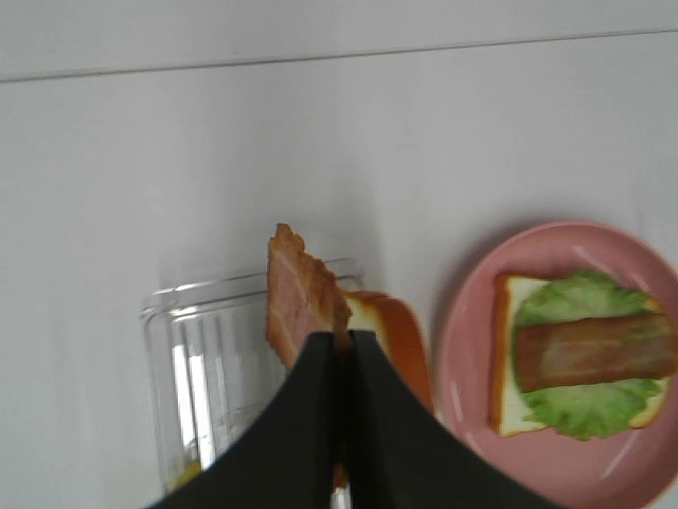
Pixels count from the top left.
Depth estimate for the point at (117, 84), please. Roughly is fine. Tell me briefly.
It's about 36 cm away.
Guess how far the point at (166, 145) is from the lens. Roughly is fine. Tell me briefly.
It's roughly 36 cm from the lens.
From this vantage point, how far off is the point at (319, 483)? Roughly is fine. Tell me briefly.
7 cm from the camera.
Judging from the image, how far is the point at (117, 84) from the point at (166, 145)? Roughly is fine. Tell me briefly.
About 5 cm, straight-line.
Tell me the distance between the camera and the point at (191, 228). Roughly is fine. Tell me briefly.
Its depth is about 36 cm.
I want to know how far the point at (561, 264) is from the camera. Roughly is fine. Tell me briefly.
Maybe 40 cm.
Are the camera and the point at (252, 101) separated by more than 60 cm? (yes/no)
No
